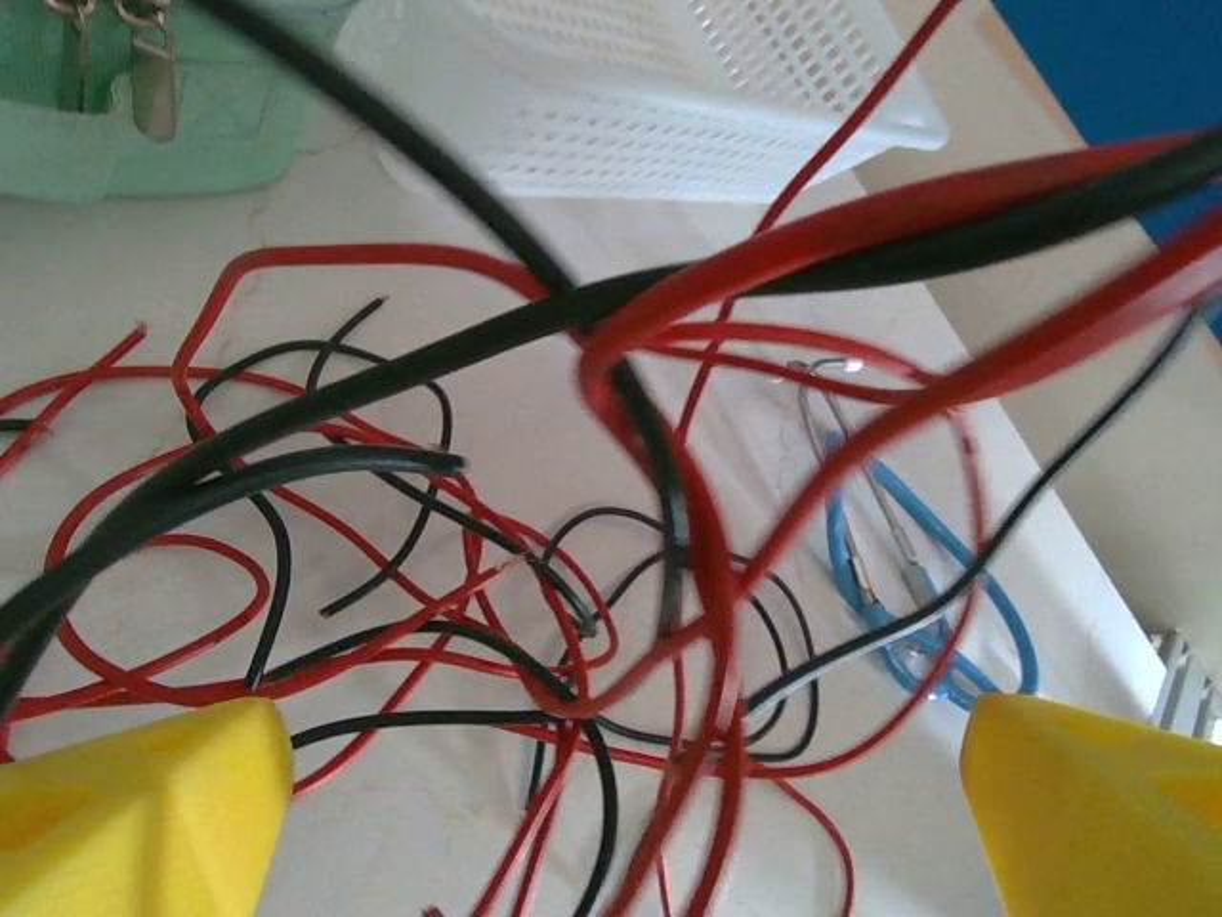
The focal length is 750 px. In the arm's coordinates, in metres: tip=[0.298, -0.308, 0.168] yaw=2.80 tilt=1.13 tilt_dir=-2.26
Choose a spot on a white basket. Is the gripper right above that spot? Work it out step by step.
White basket: at (680, 100)
Spot straight below the gripper: (301, 839)
Error right in the picture ≈ 0.053 m
Error up in the picture ≈ 0.228 m
Picture right, in the arm's axes = (cos(yaw), sin(yaw)) = (cos(2.80), sin(2.80)) = (-0.942, 0.335)
Picture up, in the arm's axes = (-sin(yaw), cos(yaw)) = (-0.335, -0.942)
Move = error right * picture right + error up * picture up = 0.053 * (-0.942, 0.335) + 0.228 * (-0.335, -0.942) = (-0.126, -0.197) m
Target = tip + move = (0.298, -0.308) + (-0.126, -0.197) = (0.172, -0.505) m
Length of the move = sqrt((-0.126)^2 + (-0.197)^2) = 0.234 m
Lined up (within 0.02 m)? 0.234 >= 0.02, so no
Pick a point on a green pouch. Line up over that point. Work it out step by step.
Green pouch: at (239, 104)
Spot straight below the gripper: (301, 839)
Error right in the picture ≈ -0.073 m
Error up in the picture ≈ 0.191 m
Picture right, in the arm's axes = (cos(yaw), sin(yaw)) = (cos(2.80), sin(2.80)) = (-0.942, 0.335)
Picture up, in the arm's axes = (-sin(yaw), cos(yaw)) = (-0.335, -0.942)
Move = error right * picture right + error up * picture up = -0.073 * (-0.942, 0.335) + 0.191 * (-0.335, -0.942) = (0.005, -0.204) m
Target = tip + move = (0.298, -0.308) + (0.005, -0.204) = (0.303, -0.512) m
Length of the move = sqrt(0.005^2 + (-0.204)^2) = 0.204 m
Already lined up (within 0.02 m)? 0.204 >= 0.02, so no
